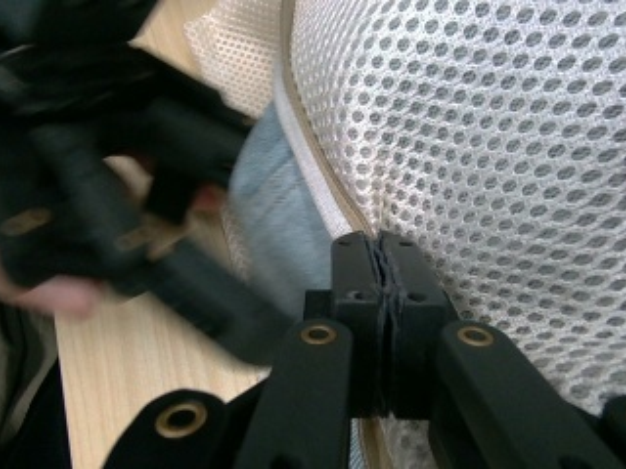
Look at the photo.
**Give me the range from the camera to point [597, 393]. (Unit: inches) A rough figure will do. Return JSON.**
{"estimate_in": 3}

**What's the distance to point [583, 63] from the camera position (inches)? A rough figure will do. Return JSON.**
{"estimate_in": 3}

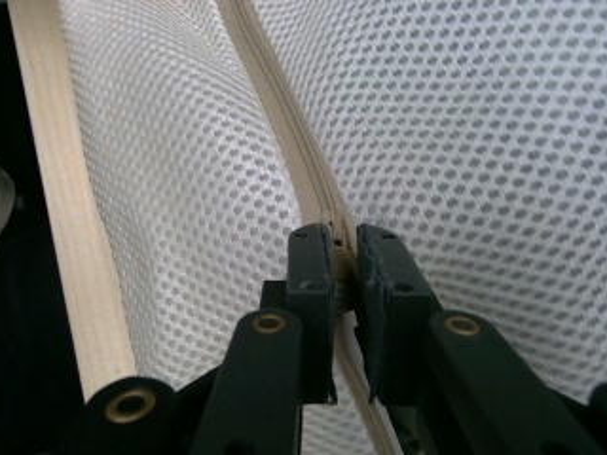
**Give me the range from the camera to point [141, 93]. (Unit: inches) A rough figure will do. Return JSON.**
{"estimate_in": 6}

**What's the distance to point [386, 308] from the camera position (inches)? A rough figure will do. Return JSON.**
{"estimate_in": 3}

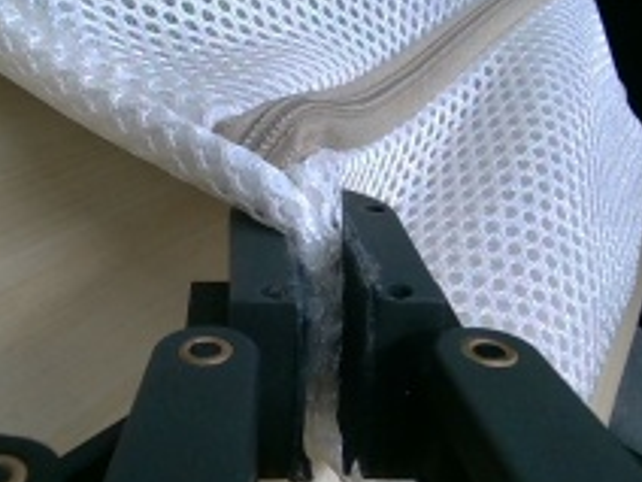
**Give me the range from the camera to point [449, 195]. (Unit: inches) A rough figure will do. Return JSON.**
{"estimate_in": 6}

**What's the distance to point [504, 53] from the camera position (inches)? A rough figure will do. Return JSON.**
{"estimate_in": 8}

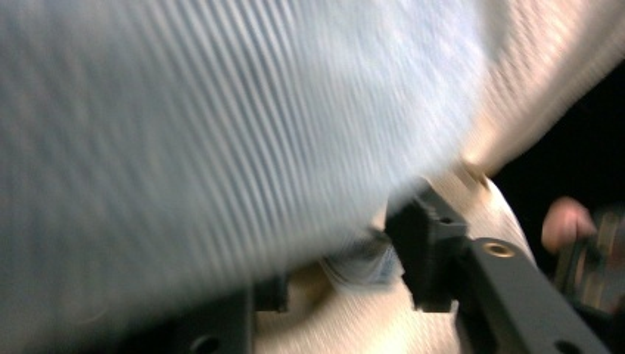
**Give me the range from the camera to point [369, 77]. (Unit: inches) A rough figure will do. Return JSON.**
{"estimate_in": 3}

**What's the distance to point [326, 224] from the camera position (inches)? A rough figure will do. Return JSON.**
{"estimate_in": 3}

